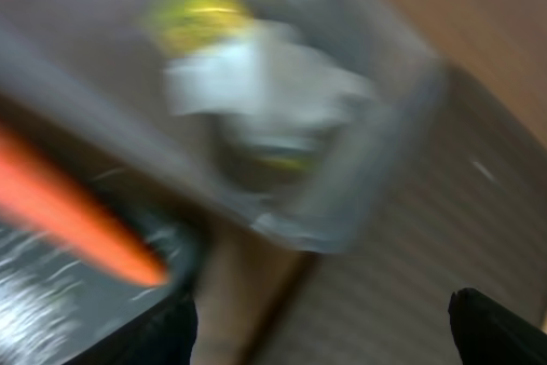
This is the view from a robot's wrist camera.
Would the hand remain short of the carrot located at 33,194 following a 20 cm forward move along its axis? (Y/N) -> N
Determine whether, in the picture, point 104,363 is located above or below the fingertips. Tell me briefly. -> Point 104,363 appears below the fingertips in the picture.
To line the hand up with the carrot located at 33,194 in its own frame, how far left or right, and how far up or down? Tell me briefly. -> It's 16.5 cm to the left and 2.0 cm down.
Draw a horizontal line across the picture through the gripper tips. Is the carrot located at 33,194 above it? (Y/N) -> Y.
